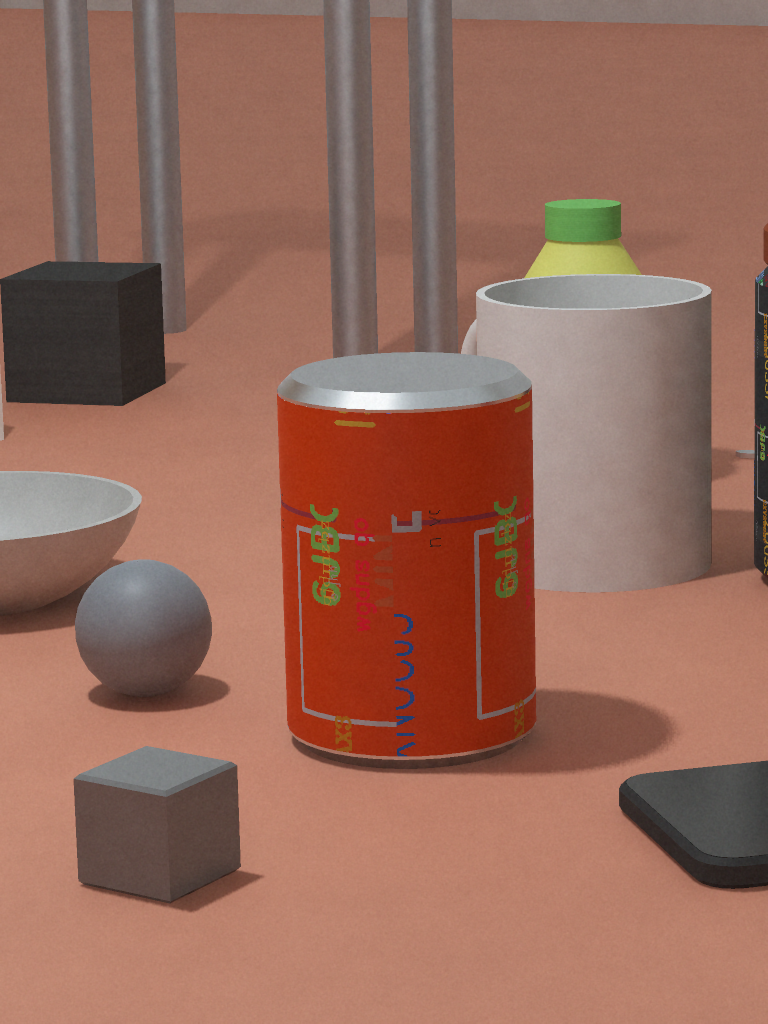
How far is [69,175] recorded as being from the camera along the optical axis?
5.097 ft

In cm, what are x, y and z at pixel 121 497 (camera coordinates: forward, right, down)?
(109.5, -9.4, -0.5)

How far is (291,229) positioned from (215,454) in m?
0.735

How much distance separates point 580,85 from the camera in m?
3.053

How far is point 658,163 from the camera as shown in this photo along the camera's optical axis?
236.3 centimetres

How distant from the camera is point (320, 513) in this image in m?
0.865

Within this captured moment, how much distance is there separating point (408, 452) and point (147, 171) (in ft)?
2.595

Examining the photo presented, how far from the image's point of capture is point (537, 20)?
4022mm

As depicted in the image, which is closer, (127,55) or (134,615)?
(134,615)

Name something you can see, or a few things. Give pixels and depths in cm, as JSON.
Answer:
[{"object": "can", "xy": [408, 558], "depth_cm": 85.8}, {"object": "mug", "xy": [611, 422], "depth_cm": 105.6}]

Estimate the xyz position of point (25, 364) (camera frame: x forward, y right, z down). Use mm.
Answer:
(1441, -170, -70)

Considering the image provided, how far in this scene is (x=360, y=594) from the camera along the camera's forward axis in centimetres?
86.3

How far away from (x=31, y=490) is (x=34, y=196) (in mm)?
1154

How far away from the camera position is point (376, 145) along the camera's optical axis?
2.541 metres

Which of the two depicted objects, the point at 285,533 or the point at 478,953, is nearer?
the point at 478,953

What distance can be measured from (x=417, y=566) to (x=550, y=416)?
0.212 meters

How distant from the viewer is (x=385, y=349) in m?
1.567

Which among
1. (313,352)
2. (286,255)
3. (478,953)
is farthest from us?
(286,255)
